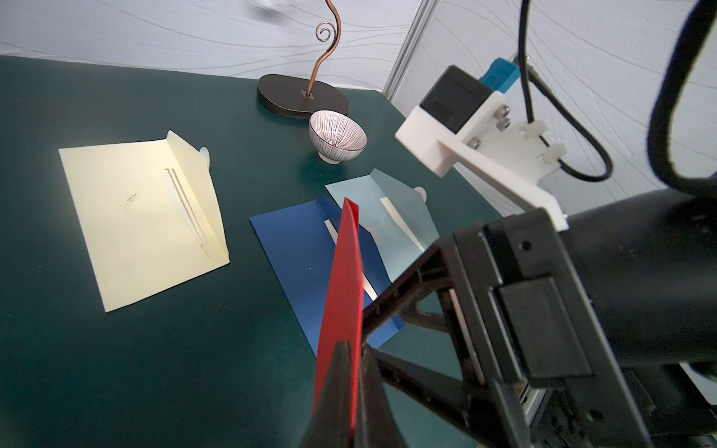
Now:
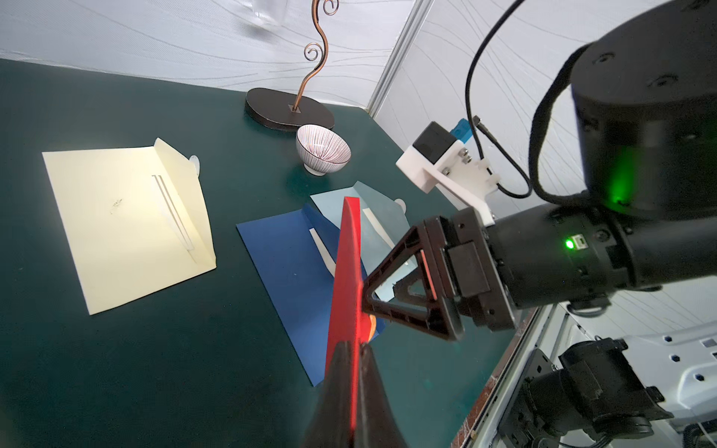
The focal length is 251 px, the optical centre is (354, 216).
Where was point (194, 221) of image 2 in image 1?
[206, 215]
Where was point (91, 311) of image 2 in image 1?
[107, 309]
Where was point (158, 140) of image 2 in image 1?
[170, 133]
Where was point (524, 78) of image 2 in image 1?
[560, 47]
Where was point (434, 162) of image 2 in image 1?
moved
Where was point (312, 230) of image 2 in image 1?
[327, 221]
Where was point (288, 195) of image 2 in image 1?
[303, 185]
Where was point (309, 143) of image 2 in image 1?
[322, 130]
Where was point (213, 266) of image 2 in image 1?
[226, 260]
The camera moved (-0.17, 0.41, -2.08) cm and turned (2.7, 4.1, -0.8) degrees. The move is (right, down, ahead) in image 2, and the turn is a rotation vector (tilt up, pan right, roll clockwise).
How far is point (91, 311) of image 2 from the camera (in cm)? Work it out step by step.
Match in image 1: (107, 309)
Lens distortion: small
With the camera's turn undone = (107, 309) rotated by (-2.7, -4.1, 0.8) degrees = (62, 327)
Disparity in x = 62 - 91 = -29 px
Pixels from centre = 62 - 354 = -292 px
Depth = (focal length · move right - pixels from centre · move ahead) / disparity = (251 · (-0.17) - (-292) · (-2.08)) / (-29) = (-42.67 - 607.36) / (-29) = -650.03 / (-29) = 22.4 cm
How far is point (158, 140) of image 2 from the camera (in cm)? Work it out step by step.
Match in image 1: (170, 133)
Lens distortion: small
With the camera's turn undone = (170, 133) rotated by (-2.7, -4.1, 0.8) degrees = (145, 139)
Disparity in x = 145 - 158 = -13 px
Pixels from centre = 145 - 354 = -209 px
Depth = (focal length · move right - pixels from centre · move ahead) / disparity = (251 · (-0.17) - (-209) · (-2.08)) / (-13) = (-42.67 - 434.72) / (-13) = -477.39 / (-13) = 36.7 cm
